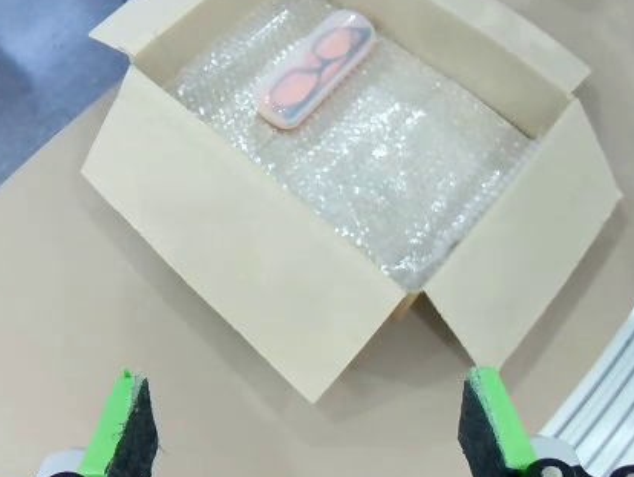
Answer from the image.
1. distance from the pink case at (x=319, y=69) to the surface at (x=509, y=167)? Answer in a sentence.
The vector from the pink case at (x=319, y=69) to the surface at (x=509, y=167) has a length of 22.7 centimeters.
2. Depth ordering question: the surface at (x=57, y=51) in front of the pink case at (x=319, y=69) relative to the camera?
No
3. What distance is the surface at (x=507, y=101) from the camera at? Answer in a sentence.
The surface at (x=507, y=101) is at a depth of 55.7 centimeters.
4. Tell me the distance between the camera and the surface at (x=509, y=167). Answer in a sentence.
By my estimate, the surface at (x=509, y=167) is 55.6 centimeters from the camera.
